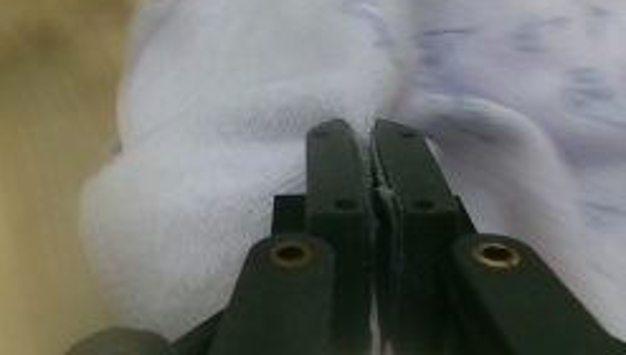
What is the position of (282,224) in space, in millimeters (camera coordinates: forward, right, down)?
(87, -5, 7)

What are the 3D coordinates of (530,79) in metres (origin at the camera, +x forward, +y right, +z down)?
(0.215, 0.086, -0.039)

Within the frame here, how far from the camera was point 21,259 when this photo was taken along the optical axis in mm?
224

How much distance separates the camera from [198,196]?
11.0 centimetres

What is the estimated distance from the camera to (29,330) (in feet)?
0.673

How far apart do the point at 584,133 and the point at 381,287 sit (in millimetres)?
136

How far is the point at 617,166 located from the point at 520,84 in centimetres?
5.0

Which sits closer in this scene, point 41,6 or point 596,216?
point 596,216

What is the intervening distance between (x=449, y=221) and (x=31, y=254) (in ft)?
0.654

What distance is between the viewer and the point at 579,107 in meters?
0.199

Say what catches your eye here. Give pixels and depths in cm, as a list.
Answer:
- cloth (596,57): 22.3 cm

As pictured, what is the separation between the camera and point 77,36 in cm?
30.6

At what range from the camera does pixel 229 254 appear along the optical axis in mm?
108

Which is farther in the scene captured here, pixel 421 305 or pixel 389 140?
pixel 389 140

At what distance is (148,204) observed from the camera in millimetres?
117

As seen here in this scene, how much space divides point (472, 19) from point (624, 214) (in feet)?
0.371

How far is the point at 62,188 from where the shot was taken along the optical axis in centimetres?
24.2
